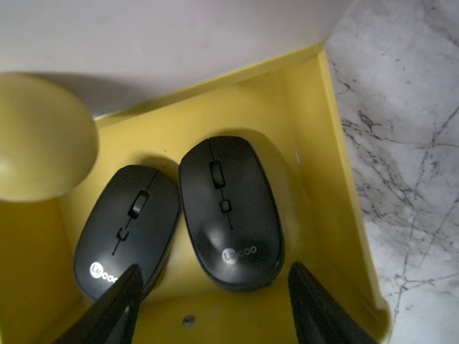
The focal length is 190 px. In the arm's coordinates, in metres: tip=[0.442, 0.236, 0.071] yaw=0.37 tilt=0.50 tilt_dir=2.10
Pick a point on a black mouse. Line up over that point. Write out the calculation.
Black mouse: pixel (231, 214)
Where the gripper would land: (216, 260)
Offset right in the image ≈ 0.009 m
Offset up in the image ≈ 0.026 m
Image right, in the arm's axes = (cos(yaw), sin(yaw)) = (cos(0.37), sin(0.37)) = (0.932, 0.362)
Image up, in the arm's axes = (-sin(yaw), cos(yaw)) = (-0.362, 0.932)
Move = offset right · image right + offset up · image up = 0.009 · (0.932, 0.362) + 0.026 · (-0.362, 0.932) = (-0.001, 0.027) m
New position = tip + move = (0.442, 0.236) + (-0.001, 0.027) = (0.441, 0.263) m
Length of the move = √((-0.001)² + 0.027²) = 0.027 m
Lined up already (within 0.02 m)? 0.027 ≥ 0.02, so no
